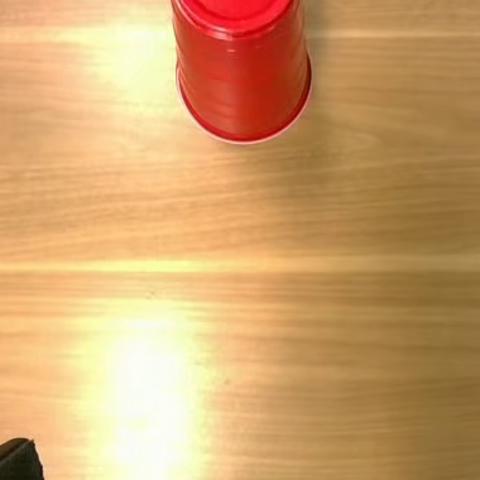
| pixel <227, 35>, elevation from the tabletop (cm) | 10.8 |
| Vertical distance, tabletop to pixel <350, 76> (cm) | 0.0 |
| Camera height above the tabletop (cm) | 34.8 |
